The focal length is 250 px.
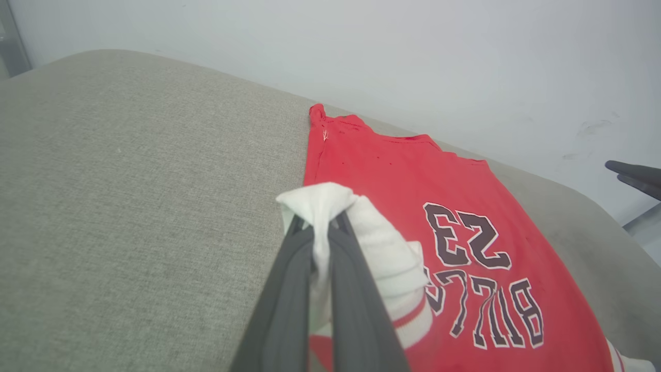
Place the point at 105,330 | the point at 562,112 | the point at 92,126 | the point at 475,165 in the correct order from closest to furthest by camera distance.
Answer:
the point at 105,330
the point at 92,126
the point at 475,165
the point at 562,112

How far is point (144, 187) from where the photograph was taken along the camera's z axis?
8.27 inches

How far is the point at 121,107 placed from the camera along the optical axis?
0.275 metres

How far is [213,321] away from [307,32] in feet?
1.783

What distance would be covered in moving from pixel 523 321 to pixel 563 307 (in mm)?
65

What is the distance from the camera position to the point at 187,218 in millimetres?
202

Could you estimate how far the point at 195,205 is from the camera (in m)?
0.212

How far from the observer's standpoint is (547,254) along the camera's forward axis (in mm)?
304

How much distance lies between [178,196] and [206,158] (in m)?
0.054

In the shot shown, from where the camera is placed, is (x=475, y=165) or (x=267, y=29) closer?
(x=475, y=165)

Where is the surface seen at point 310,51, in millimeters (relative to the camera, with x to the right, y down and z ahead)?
(-39, -278, 551)

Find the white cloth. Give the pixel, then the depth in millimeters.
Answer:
(322, 206), 83 millimeters

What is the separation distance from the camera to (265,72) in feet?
1.918

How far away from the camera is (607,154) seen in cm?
68.8

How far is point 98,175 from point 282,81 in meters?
0.459

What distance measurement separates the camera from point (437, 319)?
204 millimetres

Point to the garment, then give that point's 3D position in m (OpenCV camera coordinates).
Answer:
(344, 155), at (0.020, -0.030, 0.325)

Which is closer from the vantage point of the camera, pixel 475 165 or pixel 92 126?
pixel 92 126

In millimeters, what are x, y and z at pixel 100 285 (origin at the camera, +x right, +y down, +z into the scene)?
(-145, 69, 154)
